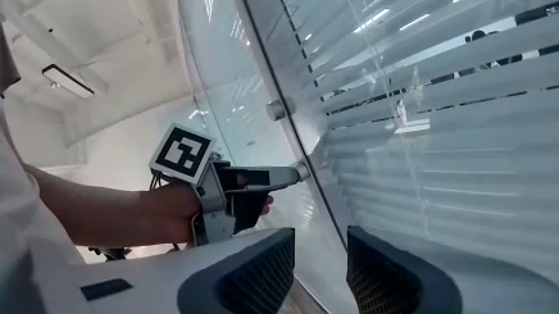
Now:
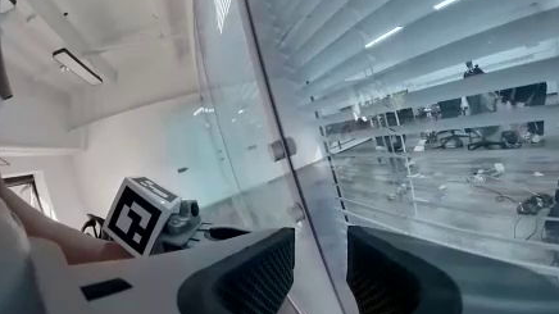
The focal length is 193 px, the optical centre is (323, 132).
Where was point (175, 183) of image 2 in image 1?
hidden
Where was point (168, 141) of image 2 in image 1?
hidden
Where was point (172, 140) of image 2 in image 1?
hidden
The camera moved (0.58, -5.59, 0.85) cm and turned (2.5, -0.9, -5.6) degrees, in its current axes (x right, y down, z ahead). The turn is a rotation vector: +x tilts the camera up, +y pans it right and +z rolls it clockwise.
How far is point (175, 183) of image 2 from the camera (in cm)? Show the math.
In image 1: hidden, so can't triangulate
Depth ~ 337.3 cm
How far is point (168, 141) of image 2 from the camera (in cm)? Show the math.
In image 1: hidden, so can't triangulate
Depth ~ 337.6 cm
